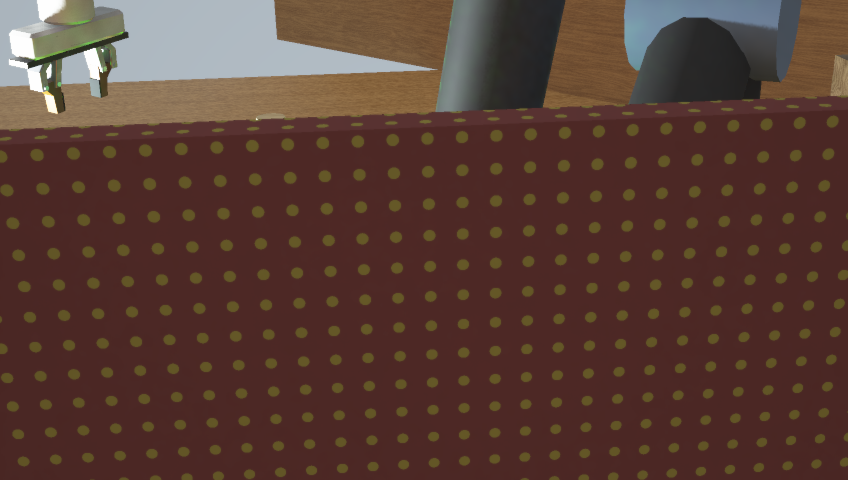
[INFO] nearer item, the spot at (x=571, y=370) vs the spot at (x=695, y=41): spot at (x=571, y=370)
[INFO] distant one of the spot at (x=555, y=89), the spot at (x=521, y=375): spot at (x=555, y=89)
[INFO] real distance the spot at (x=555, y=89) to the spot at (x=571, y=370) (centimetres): 463.8
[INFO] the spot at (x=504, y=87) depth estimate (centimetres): 75.4
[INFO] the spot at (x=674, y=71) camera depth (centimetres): 65.2
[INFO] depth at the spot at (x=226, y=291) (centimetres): 37.7
